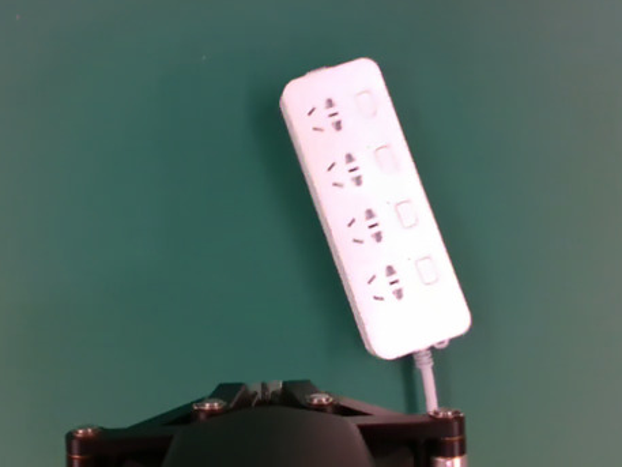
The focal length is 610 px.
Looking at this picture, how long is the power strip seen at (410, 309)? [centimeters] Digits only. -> 20.9
